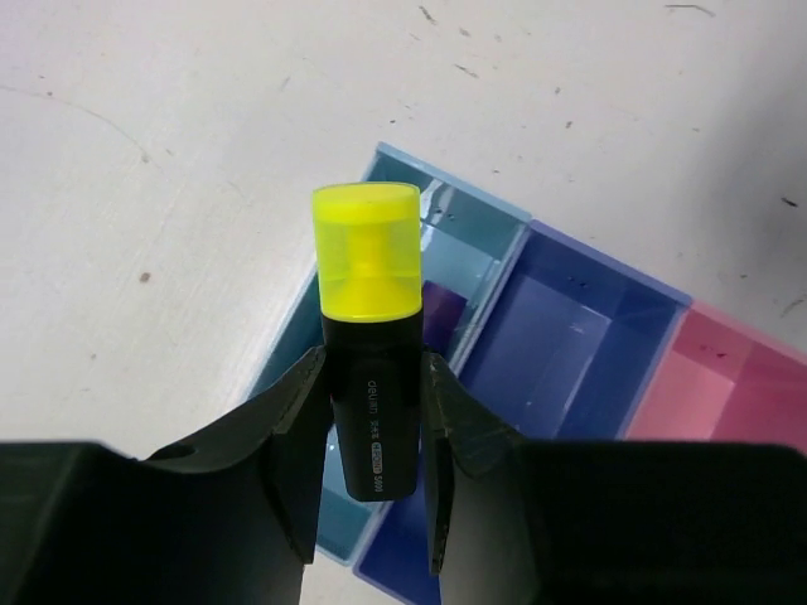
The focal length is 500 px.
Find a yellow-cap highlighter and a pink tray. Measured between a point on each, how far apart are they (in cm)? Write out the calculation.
Yellow-cap highlighter: at (366, 221), depth ~ 11.4 cm
Pink tray: at (726, 383), depth ~ 26.8 cm
Gap across the image ~ 19.8 cm
Depth gap = 26.8 - 11.4 = 15.4 cm
Straight-line distance = sqrt(gap across the image**2 + depth gap**2) = sqrt(19.8**2 + 15.4**2) = 25.1 cm
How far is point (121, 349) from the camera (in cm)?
28.9
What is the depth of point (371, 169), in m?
0.219
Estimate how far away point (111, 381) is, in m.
0.287
